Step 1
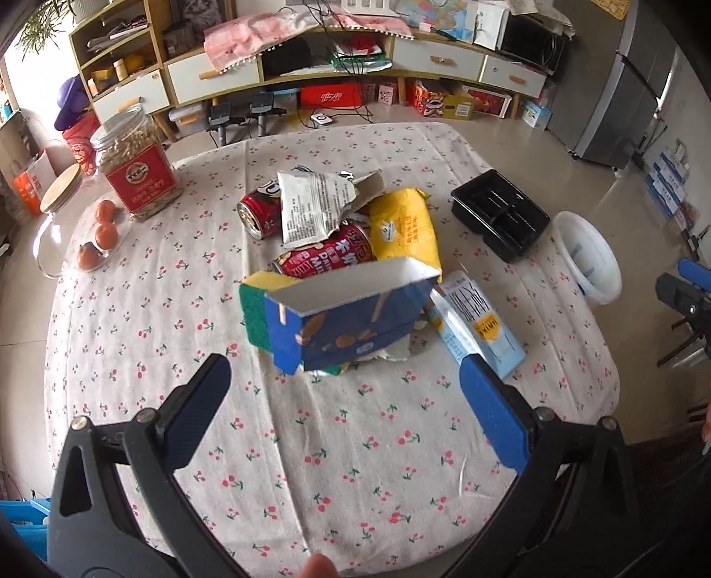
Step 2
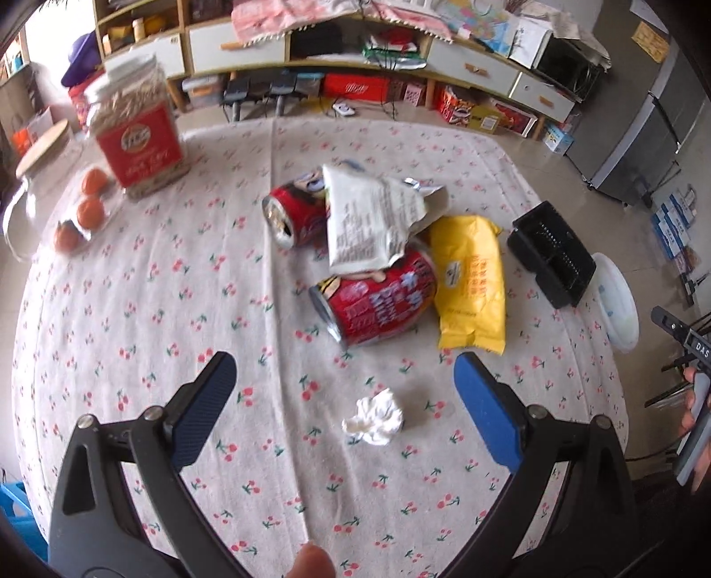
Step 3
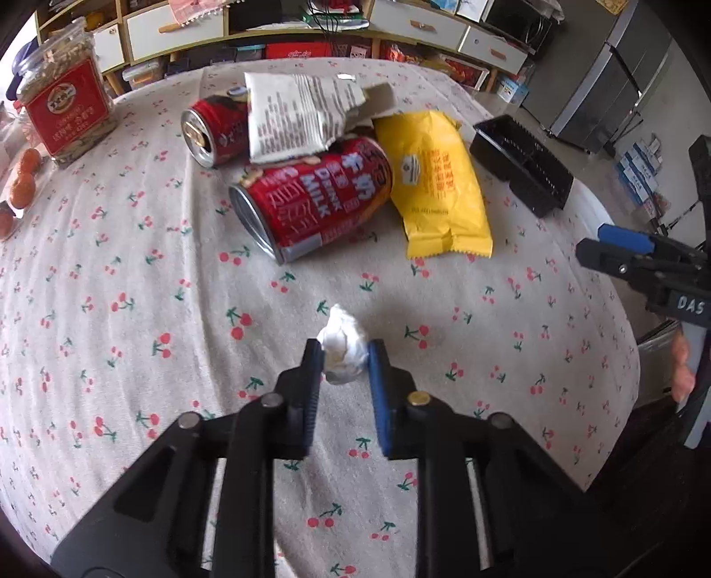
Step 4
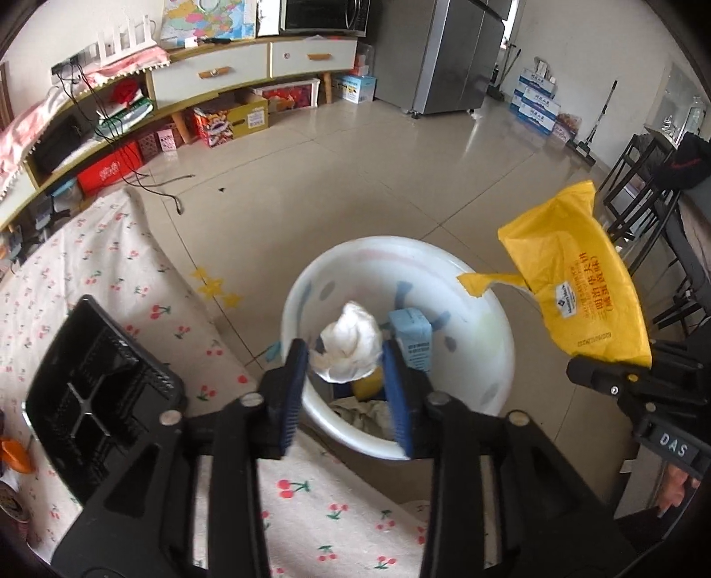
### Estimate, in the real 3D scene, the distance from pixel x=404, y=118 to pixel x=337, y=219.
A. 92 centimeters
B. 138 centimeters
A

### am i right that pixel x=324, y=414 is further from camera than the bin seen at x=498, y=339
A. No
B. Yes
A

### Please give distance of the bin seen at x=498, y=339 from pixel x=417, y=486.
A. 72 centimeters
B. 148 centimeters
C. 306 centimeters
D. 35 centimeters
D

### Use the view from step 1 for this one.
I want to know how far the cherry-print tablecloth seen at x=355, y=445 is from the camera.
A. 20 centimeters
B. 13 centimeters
A

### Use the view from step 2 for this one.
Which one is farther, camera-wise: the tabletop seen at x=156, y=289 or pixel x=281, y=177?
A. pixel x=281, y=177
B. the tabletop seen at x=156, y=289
A

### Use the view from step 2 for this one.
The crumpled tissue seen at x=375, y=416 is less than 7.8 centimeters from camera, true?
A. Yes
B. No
B

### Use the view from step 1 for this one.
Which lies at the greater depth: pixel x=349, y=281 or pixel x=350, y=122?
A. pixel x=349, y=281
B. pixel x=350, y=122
B

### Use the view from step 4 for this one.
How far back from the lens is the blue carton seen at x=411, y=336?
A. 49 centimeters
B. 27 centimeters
B

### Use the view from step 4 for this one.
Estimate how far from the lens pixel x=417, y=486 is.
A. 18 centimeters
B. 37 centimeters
B

